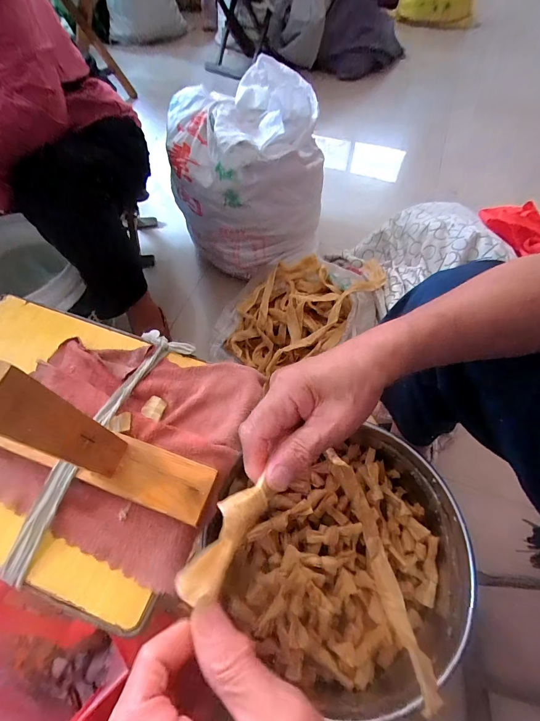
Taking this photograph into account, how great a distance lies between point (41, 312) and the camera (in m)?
0.408

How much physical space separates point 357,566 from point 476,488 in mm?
427

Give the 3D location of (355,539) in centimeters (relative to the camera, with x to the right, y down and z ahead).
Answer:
(10.8, 22.6, 44.4)

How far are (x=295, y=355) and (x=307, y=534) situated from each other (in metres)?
0.360

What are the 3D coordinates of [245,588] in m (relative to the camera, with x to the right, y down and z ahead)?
(-0.028, 0.257, 0.396)

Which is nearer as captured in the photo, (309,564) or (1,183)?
(309,564)

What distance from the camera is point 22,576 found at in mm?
272

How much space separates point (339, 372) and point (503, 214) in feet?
2.948

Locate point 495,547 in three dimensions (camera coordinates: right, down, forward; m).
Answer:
(0.438, 0.364, 0.682)

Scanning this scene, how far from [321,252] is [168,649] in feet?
3.042

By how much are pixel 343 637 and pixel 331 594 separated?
0.045 m

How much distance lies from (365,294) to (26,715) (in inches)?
33.91

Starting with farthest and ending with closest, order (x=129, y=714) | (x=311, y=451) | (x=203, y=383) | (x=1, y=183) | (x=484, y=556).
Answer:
(x=484, y=556), (x=1, y=183), (x=203, y=383), (x=311, y=451), (x=129, y=714)

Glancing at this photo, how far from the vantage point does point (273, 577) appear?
38.0 cm

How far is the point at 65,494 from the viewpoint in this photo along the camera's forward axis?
0.298m

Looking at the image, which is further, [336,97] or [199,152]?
[336,97]

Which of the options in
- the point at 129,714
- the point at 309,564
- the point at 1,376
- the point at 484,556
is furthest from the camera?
the point at 484,556

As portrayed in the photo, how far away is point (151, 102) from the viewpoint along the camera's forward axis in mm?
2046

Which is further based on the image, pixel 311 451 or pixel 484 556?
pixel 484 556

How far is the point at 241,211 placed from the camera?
2.564 ft

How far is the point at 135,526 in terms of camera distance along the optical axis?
0.953 ft

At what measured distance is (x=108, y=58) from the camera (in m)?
1.525

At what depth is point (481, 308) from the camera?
0.925 feet
